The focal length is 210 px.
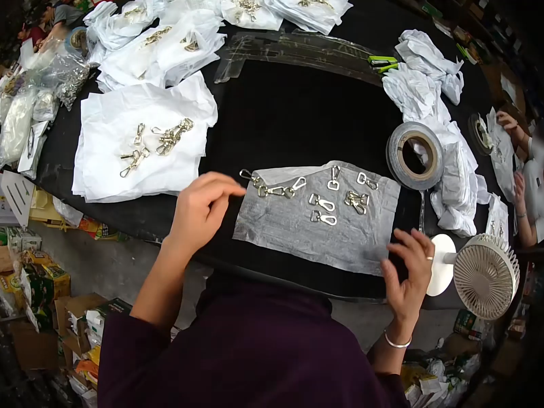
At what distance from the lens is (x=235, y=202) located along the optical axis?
1.211 feet

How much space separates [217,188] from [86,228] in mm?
933

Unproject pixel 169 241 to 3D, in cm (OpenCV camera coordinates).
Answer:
(-14.8, 5.6, 27.3)

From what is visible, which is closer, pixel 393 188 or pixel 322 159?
pixel 393 188

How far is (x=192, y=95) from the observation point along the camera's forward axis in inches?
12.84

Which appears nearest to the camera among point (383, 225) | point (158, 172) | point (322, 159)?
point (158, 172)

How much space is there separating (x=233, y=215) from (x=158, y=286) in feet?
0.585

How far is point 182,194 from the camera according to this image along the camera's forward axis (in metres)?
0.270

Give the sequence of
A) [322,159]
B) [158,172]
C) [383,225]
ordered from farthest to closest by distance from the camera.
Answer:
[322,159] > [383,225] > [158,172]

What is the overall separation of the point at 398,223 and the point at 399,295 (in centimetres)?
17.7

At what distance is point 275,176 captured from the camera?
35.3 centimetres

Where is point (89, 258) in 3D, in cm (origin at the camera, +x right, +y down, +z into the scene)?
(-133.0, 41.7, 105.3)

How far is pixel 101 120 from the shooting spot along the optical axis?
1.032ft

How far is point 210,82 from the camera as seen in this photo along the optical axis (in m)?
0.413

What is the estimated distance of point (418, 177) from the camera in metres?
0.351

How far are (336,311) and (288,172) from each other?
1.055 metres

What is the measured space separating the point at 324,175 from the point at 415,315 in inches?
11.92

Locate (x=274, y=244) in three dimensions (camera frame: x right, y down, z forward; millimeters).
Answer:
(5, 71, 357)

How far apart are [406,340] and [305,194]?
0.336m

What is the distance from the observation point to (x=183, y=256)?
0.887ft

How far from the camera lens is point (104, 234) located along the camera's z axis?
32.01 inches

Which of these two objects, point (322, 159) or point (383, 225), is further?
point (322, 159)
